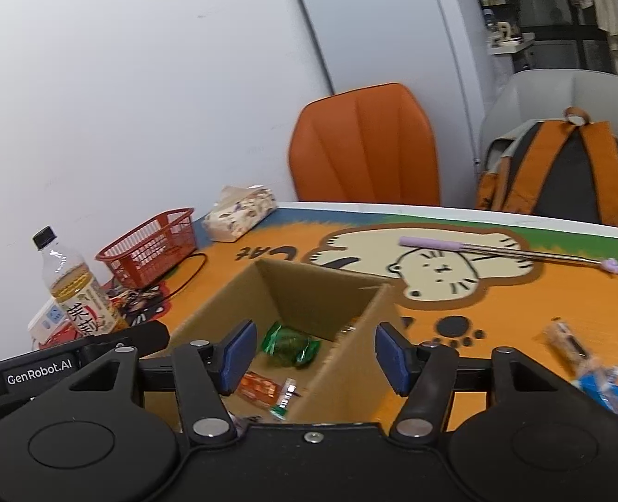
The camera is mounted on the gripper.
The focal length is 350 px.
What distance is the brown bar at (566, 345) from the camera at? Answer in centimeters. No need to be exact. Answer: Approx. 23 cm
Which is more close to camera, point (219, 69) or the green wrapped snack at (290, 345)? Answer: The green wrapped snack at (290, 345)
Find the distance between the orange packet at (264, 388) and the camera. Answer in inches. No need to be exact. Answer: Approx. 12 in
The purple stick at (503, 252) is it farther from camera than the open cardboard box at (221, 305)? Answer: Yes
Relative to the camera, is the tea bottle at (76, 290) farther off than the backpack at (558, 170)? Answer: No
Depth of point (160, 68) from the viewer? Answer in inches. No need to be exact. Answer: Approx. 29 in
